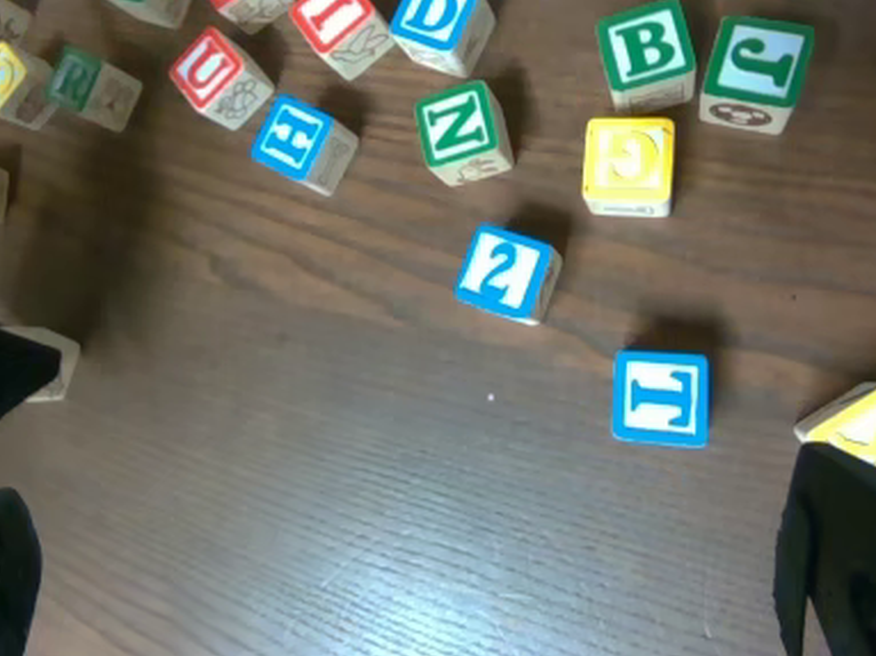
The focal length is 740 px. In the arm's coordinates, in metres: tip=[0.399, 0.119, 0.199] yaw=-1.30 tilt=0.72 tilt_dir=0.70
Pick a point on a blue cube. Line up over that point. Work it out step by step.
Blue cube: pixel (662, 401)
Spot straight below the gripper: (572, 456)
Gap right in the image ≈ 0.034 m
Gap up in the image ≈ 0.019 m
Image right, in the arm's axes = (cos(yaw), sin(yaw)) = (cos(-1.30), sin(-1.30)) = (0.267, -0.964)
Image up, in the arm's axes = (-sin(yaw), cos(yaw)) = (0.964, 0.267)
Move = gap right × image right + gap up × image up = 0.034 × (0.267, -0.964) + 0.019 × (0.964, 0.267) = (0.027, -0.028) m
Goal = tip + move = (0.399, 0.119) + (0.027, -0.028) = (0.426, 0.091) m
Distance to move = √(0.027² + (-0.028)²) = 0.039 m
Lined up already (within 0.02 m)? 0.039 ≥ 0.02, so no
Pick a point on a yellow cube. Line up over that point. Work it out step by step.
Yellow cube: pixel (627, 165)
Spot straight below the gripper: (572, 456)
Gap right in the image ≈ 0.028 m
Gap up in the image ≈ 0.102 m
Image right, in the arm's axes = (cos(yaw), sin(yaw)) = (cos(-1.30), sin(-1.30)) = (0.267, -0.964)
Image up, in the arm's axes = (-sin(yaw), cos(yaw)) = (0.964, 0.267)
Move = gap right × image right + gap up × image up = 0.028 × (0.267, -0.964) + 0.102 × (0.964, 0.267) = (0.106, 0.000) m
Goal = tip + move = (0.399, 0.119) + (0.106, 0.000) = (0.505, 0.119) m
Distance to move = √(0.106² + 0.000²) = 0.106 m
Lined up already (within 0.02 m)? 0.106 ≥ 0.02, so no
